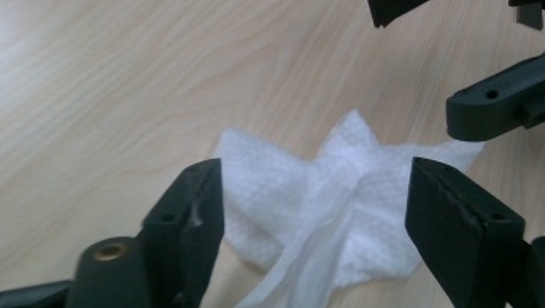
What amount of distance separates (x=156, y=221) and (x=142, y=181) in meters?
0.096

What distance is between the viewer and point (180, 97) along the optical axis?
18.7 centimetres

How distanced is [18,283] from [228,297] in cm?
7.8

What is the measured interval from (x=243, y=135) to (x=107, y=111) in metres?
0.070

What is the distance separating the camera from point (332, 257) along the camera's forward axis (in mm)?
148

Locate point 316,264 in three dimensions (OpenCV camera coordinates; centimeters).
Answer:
(1.9, 4.7, 14.5)

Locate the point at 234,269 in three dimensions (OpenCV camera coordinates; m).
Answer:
(-0.016, 0.048, 0.142)

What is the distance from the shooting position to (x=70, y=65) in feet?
0.619

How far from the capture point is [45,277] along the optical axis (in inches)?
5.18

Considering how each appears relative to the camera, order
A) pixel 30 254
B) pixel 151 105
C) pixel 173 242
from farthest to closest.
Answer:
1. pixel 151 105
2. pixel 30 254
3. pixel 173 242

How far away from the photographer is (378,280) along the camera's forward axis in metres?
0.148

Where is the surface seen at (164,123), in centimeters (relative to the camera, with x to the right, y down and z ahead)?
(-5.5, -1.6, 17.7)

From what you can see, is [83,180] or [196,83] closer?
[83,180]

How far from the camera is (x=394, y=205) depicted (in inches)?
6.27

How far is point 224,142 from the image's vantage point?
0.172m

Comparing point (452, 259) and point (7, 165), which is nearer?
point (452, 259)

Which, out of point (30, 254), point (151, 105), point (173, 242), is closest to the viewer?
point (173, 242)

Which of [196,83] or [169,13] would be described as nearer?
[196,83]

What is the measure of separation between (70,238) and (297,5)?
20.3 cm

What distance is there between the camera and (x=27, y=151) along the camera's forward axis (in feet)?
0.520

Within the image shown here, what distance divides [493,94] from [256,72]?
12.9 cm

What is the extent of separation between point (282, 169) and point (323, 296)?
0.057 metres

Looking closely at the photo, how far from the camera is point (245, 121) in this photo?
185mm
